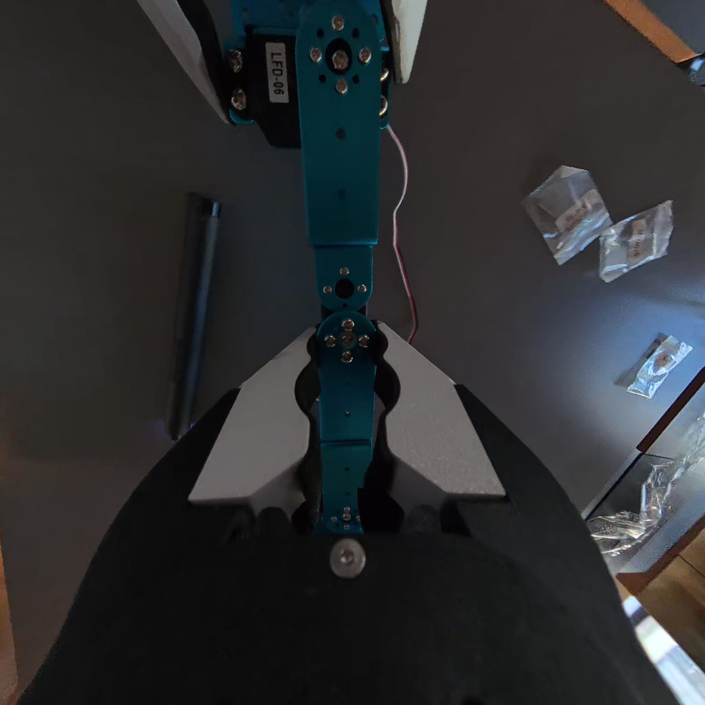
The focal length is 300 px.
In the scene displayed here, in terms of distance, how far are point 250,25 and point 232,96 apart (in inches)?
0.78

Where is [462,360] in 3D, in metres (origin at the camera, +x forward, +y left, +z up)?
(0.242, -0.090, -0.006)

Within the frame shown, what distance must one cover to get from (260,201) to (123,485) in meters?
0.24

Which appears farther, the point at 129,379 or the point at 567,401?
the point at 567,401

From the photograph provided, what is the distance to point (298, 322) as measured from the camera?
20.4cm

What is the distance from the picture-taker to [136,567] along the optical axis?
0.05 meters

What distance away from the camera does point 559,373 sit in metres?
0.27

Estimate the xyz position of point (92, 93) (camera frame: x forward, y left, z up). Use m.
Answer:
(0.138, 0.121, 0.121)

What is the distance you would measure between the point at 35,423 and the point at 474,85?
13.53 inches

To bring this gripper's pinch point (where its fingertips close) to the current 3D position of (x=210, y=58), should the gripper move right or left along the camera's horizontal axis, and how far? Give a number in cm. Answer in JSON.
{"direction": "left", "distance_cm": 4.4}

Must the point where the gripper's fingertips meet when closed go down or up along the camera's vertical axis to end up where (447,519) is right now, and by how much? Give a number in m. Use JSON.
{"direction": "down", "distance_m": 0.049}

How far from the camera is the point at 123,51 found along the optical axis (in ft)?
0.44

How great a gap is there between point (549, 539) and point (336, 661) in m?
0.04

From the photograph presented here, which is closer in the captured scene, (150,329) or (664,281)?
(150,329)

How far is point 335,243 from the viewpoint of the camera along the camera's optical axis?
0.11 meters

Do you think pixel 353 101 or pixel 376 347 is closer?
pixel 353 101

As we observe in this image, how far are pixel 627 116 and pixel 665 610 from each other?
3270 mm

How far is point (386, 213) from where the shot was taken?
0.18 metres

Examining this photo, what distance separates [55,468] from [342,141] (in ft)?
0.94

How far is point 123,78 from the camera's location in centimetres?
13.8

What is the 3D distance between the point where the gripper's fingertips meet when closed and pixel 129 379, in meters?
0.16

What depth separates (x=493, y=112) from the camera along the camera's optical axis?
172 mm

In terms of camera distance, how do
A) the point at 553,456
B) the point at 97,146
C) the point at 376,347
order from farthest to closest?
the point at 553,456, the point at 97,146, the point at 376,347

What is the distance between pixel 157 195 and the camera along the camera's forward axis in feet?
0.52

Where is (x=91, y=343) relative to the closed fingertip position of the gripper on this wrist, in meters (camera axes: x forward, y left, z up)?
(0.031, 0.160, -0.008)

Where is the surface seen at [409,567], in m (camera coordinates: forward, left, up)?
(0.049, -0.010, -0.036)

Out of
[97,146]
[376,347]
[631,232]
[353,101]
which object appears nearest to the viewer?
[353,101]
